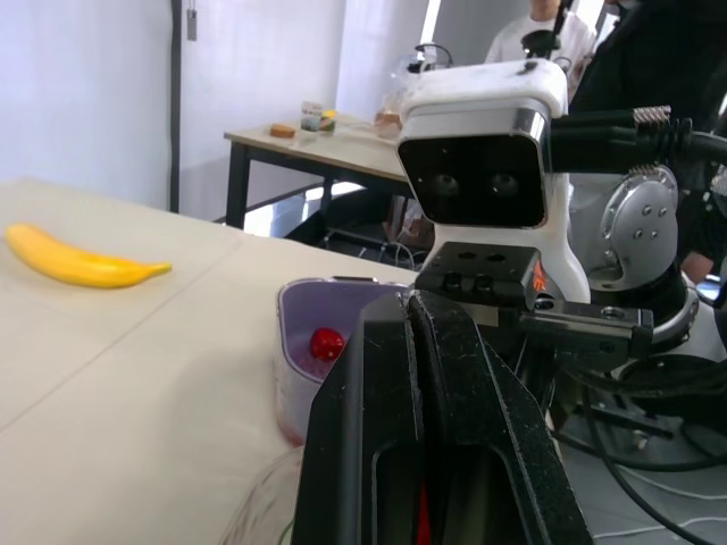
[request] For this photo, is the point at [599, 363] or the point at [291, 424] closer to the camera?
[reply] point at [599, 363]
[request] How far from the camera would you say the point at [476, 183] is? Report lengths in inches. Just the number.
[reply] 5.2
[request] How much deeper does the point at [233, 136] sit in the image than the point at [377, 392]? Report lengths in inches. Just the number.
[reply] 45.0
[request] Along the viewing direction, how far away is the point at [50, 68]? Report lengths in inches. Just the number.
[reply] 32.2
